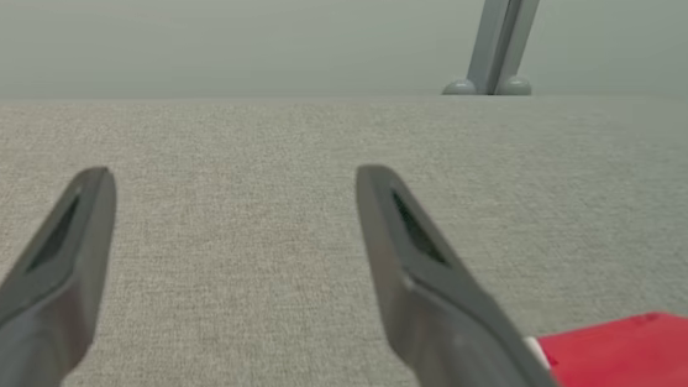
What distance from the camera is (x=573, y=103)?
0.45m

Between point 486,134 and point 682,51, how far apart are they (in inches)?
20.97

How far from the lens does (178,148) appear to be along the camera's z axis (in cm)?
33.9

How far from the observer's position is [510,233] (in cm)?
29.9

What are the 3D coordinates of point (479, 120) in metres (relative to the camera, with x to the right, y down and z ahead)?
(0.087, -0.048, 0.408)

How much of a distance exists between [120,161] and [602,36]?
637mm

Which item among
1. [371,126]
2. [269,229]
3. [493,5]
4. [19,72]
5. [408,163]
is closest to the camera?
[269,229]

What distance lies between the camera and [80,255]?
3.15 inches

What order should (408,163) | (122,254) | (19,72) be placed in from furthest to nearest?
1. (19,72)
2. (408,163)
3. (122,254)

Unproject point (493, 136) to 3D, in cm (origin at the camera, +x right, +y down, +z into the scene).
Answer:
(9.0, -3.5, 38.6)

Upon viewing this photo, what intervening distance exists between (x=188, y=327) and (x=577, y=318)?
15.4 cm

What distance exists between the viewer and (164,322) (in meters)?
0.23

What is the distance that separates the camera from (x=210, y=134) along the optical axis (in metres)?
0.36

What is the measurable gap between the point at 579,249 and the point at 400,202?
8.70 inches

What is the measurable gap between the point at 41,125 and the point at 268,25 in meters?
0.36

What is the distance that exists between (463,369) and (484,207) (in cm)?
24.9

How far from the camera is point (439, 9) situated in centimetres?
69.3

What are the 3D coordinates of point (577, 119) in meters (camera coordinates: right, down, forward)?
(0.152, -0.050, 0.422)

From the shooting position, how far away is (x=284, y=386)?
21.7 centimetres

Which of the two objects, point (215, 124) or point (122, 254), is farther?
point (215, 124)

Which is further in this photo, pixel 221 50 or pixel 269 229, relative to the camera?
pixel 221 50

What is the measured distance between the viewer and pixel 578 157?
37.0 centimetres

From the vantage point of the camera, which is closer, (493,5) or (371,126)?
(371,126)
